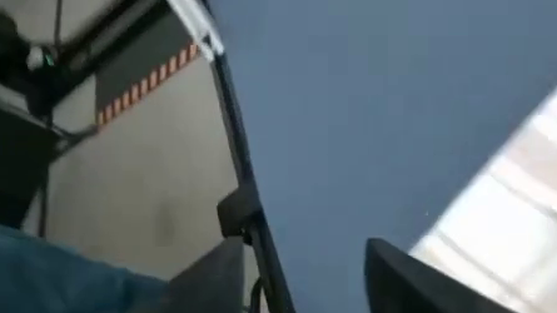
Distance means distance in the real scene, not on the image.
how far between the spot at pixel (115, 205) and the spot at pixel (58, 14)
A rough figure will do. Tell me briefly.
Around 1.5 m.
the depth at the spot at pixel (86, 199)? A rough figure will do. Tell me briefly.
About 1.8 m.
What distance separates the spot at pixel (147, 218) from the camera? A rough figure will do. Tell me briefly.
Depth: 1.5 m.
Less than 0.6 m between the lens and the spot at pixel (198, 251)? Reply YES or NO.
NO
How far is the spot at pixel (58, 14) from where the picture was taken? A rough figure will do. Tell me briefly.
Somewhere near 2.5 m.
